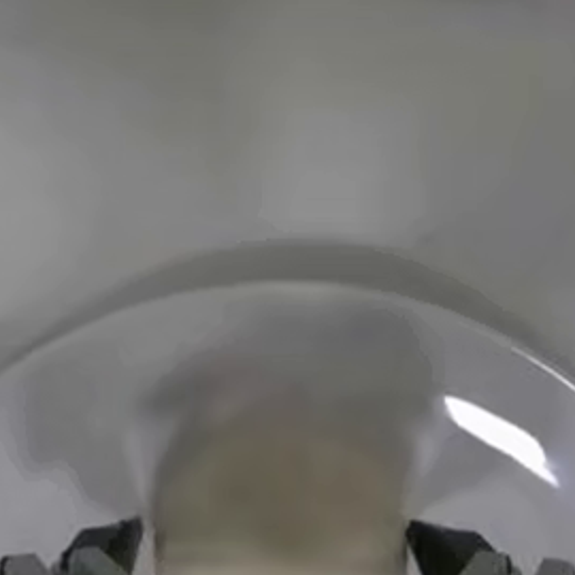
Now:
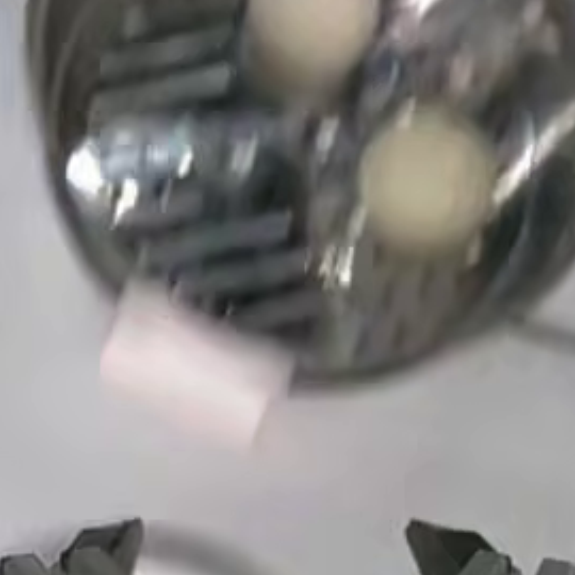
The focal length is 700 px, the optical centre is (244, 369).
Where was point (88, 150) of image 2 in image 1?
out of view
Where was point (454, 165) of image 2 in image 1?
out of view
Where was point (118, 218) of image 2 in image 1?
out of view
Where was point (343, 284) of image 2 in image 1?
out of view
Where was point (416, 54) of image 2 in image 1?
out of view
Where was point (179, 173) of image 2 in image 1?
out of view
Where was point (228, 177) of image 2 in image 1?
out of view
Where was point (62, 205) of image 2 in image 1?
out of view
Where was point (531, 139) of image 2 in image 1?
out of view
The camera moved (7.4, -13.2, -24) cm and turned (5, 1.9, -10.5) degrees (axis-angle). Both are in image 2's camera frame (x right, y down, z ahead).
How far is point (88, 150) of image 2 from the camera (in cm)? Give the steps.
Match in image 1: out of view, so can't triangulate
Estimated depth ~ 37.9 cm
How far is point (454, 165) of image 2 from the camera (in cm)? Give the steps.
Match in image 1: out of view, so can't triangulate
Estimated depth ~ 36.0 cm
